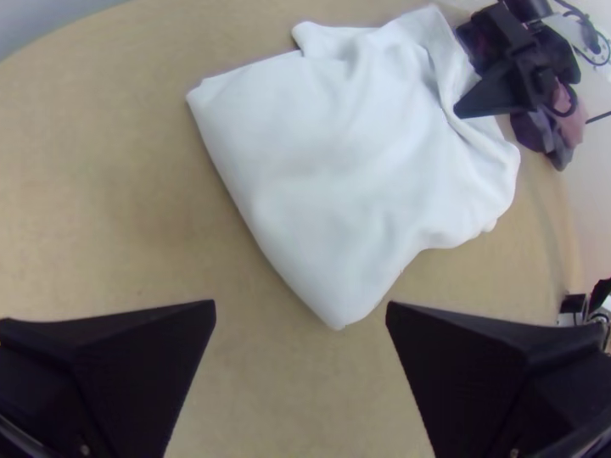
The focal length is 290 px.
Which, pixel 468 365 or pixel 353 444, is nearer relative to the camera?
pixel 468 365

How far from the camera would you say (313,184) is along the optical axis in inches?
7.49

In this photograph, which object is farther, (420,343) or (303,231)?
(303,231)

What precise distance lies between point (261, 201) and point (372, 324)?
12.7cm

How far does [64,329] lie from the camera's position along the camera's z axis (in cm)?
4.6

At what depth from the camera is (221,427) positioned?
159 mm

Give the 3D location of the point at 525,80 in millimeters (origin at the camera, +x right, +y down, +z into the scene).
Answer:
(210, -142, 192)

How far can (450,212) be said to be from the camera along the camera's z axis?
22.6 centimetres

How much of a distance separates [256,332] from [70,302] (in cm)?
12.6

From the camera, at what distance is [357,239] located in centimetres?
19.3

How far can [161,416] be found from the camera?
6.3cm

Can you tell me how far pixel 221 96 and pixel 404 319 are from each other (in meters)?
0.17

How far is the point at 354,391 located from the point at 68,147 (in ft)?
0.91

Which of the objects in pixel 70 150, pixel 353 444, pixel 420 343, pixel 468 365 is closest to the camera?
pixel 468 365

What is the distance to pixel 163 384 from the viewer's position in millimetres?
67

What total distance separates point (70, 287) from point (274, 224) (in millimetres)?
140

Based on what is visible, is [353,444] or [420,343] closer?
[420,343]

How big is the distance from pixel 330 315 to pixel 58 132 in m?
0.23

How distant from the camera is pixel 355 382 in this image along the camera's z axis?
0.20 metres

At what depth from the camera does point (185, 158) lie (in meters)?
0.18

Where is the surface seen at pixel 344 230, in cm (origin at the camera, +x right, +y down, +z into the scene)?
(2.6, 0.1, 19.1)

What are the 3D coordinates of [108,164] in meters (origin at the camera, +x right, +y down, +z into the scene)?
(-0.130, -0.043, 0.158)

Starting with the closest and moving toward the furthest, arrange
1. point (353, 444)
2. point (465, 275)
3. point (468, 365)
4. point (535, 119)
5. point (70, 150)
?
point (468, 365), point (70, 150), point (353, 444), point (465, 275), point (535, 119)
